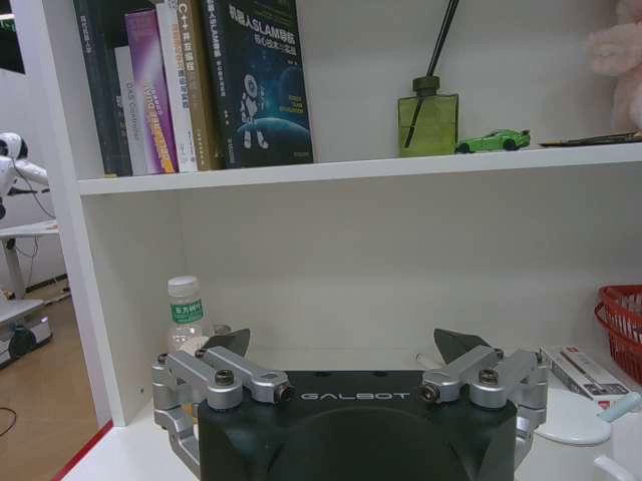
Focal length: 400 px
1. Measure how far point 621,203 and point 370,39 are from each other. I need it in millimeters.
477
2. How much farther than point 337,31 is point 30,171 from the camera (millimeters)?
1833
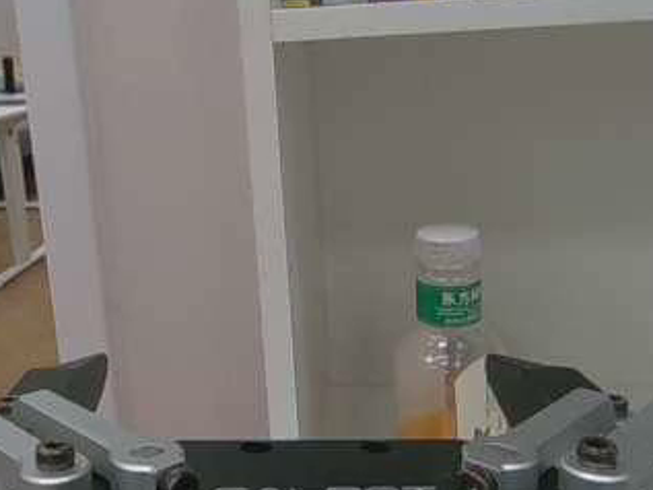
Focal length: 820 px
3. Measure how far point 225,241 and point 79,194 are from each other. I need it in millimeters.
140
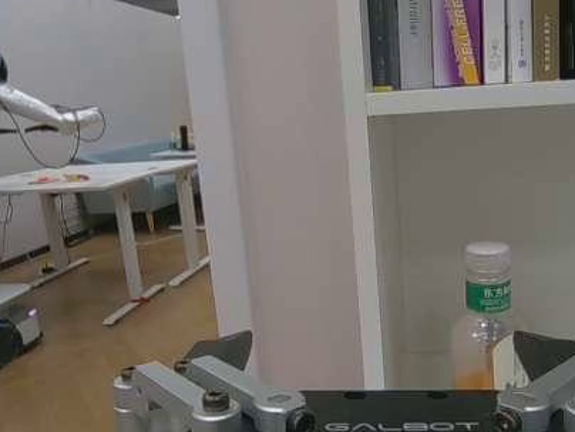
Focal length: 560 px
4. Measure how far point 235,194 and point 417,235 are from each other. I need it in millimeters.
242
